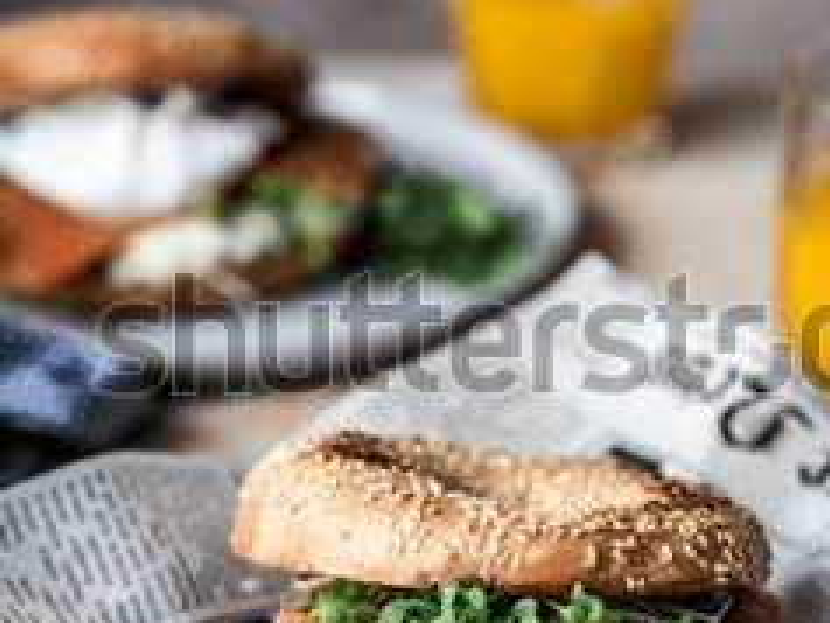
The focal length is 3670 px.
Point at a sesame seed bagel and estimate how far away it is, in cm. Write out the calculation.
Location: (492, 516)
Edge pixels: (239, 495), (765, 544)
Size in the image = sqrt((765 - 239)^2 + (544 - 495)^2) = 528 px
True size: about 10.8 cm
Distance = focal length * true size / size in the image = 3670 * 10.8 / 528 = 75.1 cm
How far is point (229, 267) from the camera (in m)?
1.039
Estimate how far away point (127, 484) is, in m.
0.836
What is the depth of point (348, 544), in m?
0.744
